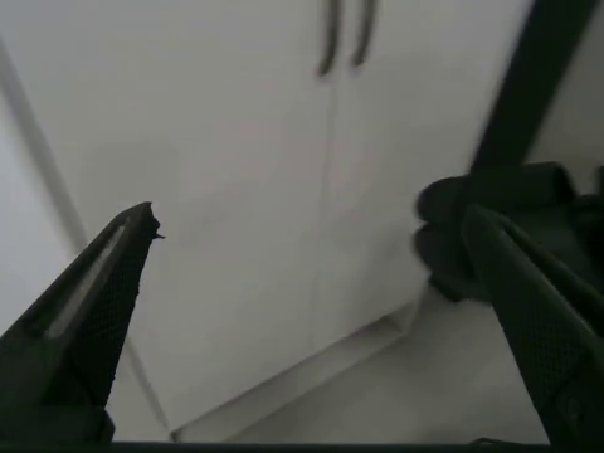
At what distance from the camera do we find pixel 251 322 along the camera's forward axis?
54.5 cm

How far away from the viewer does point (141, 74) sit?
294 millimetres

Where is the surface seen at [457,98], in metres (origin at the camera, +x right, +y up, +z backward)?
(0.200, 0.166, -0.548)

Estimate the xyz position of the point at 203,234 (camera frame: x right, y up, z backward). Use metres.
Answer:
(-0.101, -0.009, -0.411)

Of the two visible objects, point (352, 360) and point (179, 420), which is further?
point (352, 360)

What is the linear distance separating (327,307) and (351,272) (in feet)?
0.234

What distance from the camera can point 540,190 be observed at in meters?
0.348

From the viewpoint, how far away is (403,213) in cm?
62.0

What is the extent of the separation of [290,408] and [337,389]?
105 mm

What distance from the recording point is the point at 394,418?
0.796m

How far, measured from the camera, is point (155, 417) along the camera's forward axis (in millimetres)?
542

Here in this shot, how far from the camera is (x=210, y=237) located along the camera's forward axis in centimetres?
42.0

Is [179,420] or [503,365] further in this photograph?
[503,365]

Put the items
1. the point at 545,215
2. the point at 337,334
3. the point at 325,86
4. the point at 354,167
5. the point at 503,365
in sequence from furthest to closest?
the point at 503,365 → the point at 337,334 → the point at 354,167 → the point at 325,86 → the point at 545,215

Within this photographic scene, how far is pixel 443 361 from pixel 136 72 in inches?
33.03

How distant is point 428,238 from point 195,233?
22.0 cm

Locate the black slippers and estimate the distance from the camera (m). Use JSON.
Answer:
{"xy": [446, 239], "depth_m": 0.365}

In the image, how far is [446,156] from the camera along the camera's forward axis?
0.605 metres
